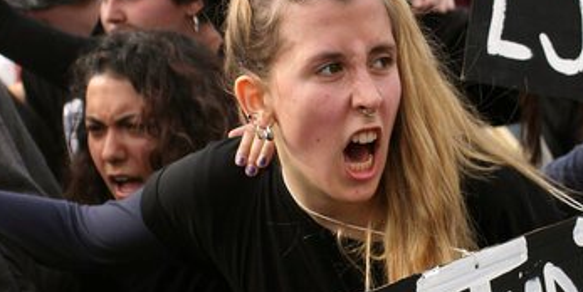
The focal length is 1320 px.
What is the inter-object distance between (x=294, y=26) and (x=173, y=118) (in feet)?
2.57

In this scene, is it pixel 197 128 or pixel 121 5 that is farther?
pixel 121 5

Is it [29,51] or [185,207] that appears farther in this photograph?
[29,51]

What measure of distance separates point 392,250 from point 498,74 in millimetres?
505

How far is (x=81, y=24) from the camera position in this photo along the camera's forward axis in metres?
4.26

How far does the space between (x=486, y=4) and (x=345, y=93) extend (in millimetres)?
514

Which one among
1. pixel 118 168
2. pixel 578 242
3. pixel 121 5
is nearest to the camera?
pixel 578 242

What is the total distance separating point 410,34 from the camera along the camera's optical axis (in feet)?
7.36

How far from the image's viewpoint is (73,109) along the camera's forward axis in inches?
127

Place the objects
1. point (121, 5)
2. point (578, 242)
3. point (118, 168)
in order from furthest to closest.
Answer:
1. point (121, 5)
2. point (118, 168)
3. point (578, 242)

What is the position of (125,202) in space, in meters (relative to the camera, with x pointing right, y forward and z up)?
(-0.32, 2.50, -0.11)

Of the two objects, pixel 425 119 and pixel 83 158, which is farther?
pixel 83 158

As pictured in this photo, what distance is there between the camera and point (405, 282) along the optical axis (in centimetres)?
193

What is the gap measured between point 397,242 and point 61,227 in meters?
0.67

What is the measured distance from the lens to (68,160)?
3396mm

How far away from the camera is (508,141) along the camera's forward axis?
2671 millimetres

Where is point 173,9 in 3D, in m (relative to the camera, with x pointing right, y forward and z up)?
(-0.32, 3.64, 0.38)

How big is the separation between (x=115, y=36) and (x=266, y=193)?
0.90m

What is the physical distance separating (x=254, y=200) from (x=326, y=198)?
5.4 inches

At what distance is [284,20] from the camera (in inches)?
87.0

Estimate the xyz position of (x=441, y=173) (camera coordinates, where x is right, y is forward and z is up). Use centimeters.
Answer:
(25, 219, -5)

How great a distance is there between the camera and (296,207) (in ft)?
7.40

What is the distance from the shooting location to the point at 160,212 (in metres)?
2.41
